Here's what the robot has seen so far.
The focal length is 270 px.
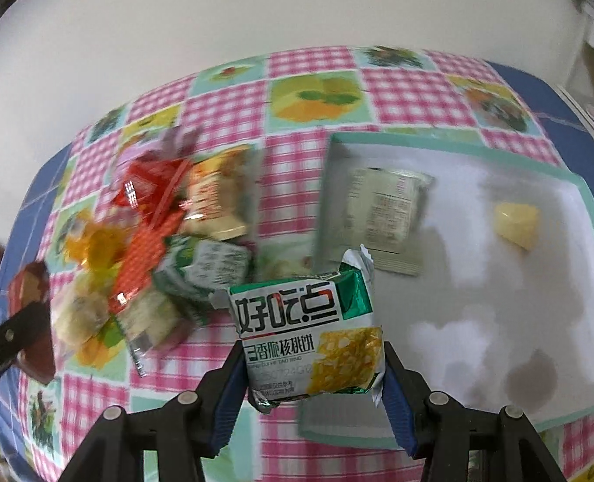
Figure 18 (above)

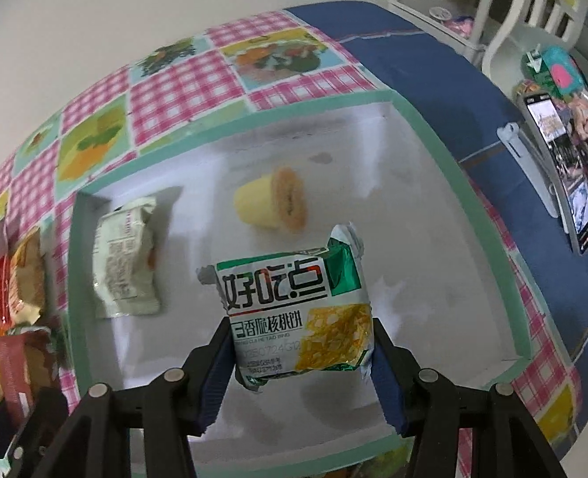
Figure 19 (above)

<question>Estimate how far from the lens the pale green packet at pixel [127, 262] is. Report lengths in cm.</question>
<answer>about 16 centimetres</answer>
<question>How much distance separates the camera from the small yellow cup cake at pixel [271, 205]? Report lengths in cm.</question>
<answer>about 15 centimetres</answer>
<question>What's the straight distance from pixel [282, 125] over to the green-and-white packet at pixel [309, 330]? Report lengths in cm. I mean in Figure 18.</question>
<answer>about 24 centimetres</answer>
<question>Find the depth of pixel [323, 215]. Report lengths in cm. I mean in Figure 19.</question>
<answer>about 18 centimetres</answer>
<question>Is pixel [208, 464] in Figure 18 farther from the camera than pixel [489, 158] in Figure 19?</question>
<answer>no</answer>
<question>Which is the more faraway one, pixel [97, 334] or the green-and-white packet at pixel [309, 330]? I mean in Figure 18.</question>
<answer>pixel [97, 334]</answer>
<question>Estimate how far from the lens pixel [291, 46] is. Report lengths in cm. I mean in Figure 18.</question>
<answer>about 35 centimetres</answer>
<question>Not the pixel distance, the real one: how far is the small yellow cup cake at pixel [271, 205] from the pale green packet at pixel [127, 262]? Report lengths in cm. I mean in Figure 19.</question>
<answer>about 11 centimetres</answer>
